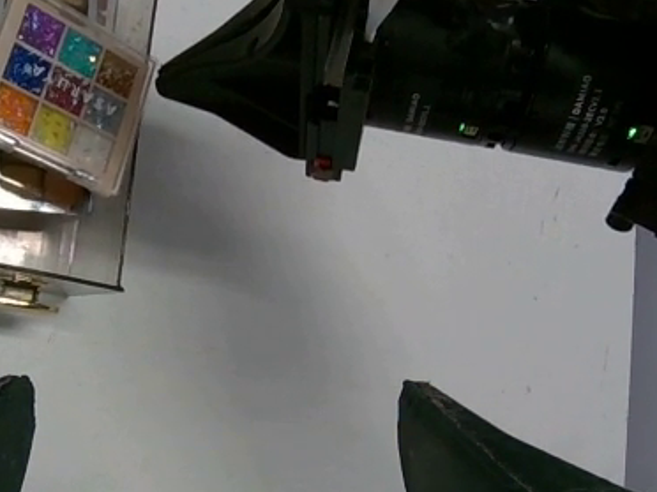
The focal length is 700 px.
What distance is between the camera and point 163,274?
1.314ft

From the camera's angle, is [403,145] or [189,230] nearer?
[189,230]

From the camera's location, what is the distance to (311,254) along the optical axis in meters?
0.482

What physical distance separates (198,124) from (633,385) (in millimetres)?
622

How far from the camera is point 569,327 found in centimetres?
70.4

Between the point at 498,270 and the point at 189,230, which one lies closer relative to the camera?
the point at 189,230

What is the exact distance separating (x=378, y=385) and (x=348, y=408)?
0.112 feet

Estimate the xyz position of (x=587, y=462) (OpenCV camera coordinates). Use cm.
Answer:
(25.7, 21.8, 70.9)

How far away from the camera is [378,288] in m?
0.524

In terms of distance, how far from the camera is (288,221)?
0.471 metres

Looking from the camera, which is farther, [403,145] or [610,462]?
[610,462]

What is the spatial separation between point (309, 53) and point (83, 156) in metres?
0.113

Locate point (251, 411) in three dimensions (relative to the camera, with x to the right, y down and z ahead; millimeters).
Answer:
(-49, 106, 434)

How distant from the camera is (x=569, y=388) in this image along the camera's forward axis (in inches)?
27.39

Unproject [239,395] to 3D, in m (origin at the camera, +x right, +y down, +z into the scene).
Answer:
(-0.056, 0.095, 0.428)

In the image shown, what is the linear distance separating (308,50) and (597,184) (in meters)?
0.575

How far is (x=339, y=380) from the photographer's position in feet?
1.603

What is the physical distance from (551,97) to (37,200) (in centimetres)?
22.5

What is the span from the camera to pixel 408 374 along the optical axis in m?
0.540

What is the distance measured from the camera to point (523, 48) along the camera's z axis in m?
0.263

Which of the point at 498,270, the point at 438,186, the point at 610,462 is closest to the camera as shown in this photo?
the point at 438,186

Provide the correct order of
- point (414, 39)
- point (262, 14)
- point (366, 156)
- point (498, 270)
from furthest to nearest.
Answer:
1. point (498, 270)
2. point (366, 156)
3. point (262, 14)
4. point (414, 39)

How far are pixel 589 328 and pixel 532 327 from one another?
0.340 feet
